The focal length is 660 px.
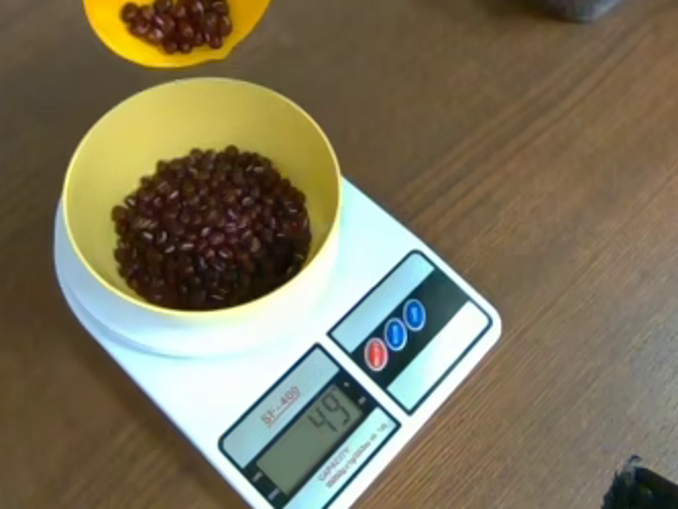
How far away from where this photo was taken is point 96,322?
1.006ft

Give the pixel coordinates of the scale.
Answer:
[347,430]

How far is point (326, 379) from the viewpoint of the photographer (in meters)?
0.315

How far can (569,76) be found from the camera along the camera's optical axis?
43.9 centimetres

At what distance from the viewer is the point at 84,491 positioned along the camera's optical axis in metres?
0.302

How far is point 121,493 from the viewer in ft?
0.992

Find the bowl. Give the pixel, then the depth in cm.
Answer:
(94, 172), 29.9 cm

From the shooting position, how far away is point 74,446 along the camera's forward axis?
0.311 metres

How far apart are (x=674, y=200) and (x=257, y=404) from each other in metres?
0.275

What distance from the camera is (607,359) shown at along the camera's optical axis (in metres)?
0.351

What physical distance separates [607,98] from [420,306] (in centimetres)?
20.6

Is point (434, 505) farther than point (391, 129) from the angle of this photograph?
No

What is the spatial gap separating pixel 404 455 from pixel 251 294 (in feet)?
0.354

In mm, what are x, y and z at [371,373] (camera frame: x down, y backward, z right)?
(58, -319, 15)

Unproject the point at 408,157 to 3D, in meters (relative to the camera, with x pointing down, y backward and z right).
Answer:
(-0.058, -0.402, 0.041)

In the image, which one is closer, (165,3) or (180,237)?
(165,3)

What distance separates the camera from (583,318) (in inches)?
14.20

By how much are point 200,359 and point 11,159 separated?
0.182 meters

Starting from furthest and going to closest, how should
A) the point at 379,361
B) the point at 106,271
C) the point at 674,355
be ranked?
1. the point at 674,355
2. the point at 379,361
3. the point at 106,271
